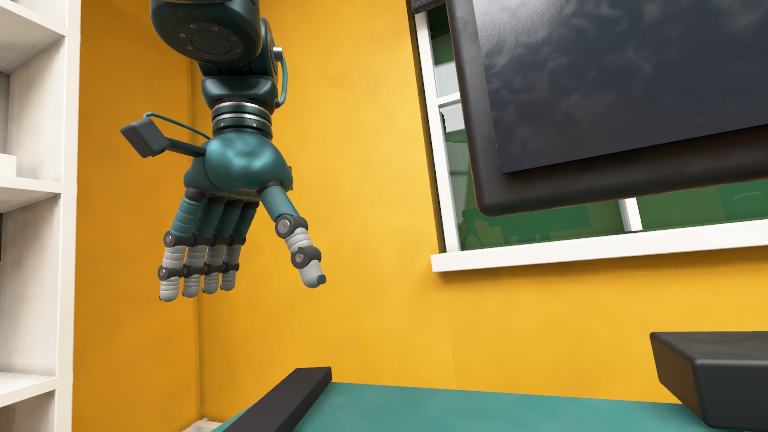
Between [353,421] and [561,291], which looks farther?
[561,291]

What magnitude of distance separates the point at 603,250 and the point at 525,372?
0.529 m

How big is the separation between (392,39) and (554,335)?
1459 millimetres

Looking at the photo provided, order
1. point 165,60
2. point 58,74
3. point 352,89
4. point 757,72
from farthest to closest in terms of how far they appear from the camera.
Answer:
point 165,60, point 352,89, point 58,74, point 757,72

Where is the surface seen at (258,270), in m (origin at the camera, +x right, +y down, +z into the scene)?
(-0.692, 0.301, 1.651)

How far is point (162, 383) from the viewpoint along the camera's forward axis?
1.574 metres

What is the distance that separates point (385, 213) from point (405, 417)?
1.127 m

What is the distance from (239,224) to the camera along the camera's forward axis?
0.355 m

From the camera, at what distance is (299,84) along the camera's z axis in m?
1.642

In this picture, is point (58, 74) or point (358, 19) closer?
point (58, 74)

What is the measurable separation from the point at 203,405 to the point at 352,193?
1519 mm

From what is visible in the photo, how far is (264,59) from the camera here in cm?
31.5

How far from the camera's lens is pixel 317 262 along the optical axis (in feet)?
0.916

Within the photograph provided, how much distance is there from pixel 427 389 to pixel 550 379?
102.6 cm

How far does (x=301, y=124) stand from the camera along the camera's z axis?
5.300 ft

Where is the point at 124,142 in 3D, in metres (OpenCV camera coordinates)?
(-1.368, -0.387, 1.578)

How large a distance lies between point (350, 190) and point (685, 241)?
4.062ft

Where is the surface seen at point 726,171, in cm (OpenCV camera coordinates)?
(28.2, -3.7, 24.6)

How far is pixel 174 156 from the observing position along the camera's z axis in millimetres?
1814

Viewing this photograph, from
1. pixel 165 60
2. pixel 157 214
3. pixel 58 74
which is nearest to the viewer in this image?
pixel 58 74

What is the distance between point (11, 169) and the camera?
37.77 inches

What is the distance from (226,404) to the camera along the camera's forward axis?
166.3 centimetres

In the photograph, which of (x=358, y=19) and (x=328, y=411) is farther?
(x=358, y=19)
